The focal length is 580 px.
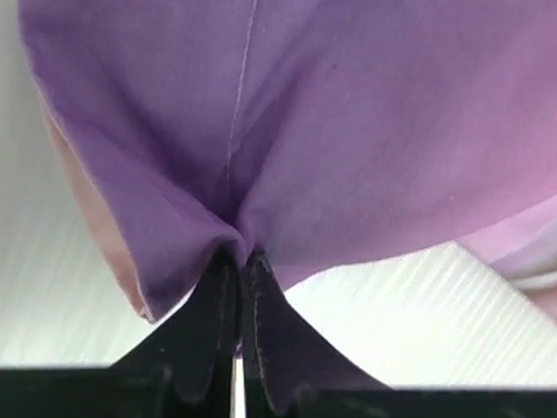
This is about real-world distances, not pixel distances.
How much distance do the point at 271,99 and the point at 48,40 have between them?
4.7 centimetres

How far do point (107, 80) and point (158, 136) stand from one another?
16mm

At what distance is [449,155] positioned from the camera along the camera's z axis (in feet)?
0.441

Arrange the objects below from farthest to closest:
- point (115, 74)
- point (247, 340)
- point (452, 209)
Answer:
point (452, 209) → point (115, 74) → point (247, 340)

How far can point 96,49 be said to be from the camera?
0.376ft

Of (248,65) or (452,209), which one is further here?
(452,209)

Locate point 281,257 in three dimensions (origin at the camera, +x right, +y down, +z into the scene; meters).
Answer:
(0.001, 0.012, 0.143)

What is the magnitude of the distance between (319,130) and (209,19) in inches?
1.30

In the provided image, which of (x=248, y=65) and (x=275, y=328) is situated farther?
(x=248, y=65)

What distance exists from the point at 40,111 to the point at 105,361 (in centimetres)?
7.4

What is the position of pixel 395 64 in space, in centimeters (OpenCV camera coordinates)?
(2.5, -3.1, 12.3)

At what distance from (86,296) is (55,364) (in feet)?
0.082

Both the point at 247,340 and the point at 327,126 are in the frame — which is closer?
the point at 247,340

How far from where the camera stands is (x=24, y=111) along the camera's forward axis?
0.119m

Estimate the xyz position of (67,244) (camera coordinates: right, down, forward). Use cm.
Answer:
(-5.1, 0.9, 13.6)

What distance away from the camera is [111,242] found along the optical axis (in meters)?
0.130

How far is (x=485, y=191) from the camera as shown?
0.143 metres

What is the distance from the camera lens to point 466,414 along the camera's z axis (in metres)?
0.034

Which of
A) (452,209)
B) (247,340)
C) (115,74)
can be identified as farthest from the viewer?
(452,209)

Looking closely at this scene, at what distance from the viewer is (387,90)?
0.410ft

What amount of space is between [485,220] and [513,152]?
0.064 ft

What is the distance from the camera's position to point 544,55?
0.422 feet

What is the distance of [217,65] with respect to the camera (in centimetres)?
11.9
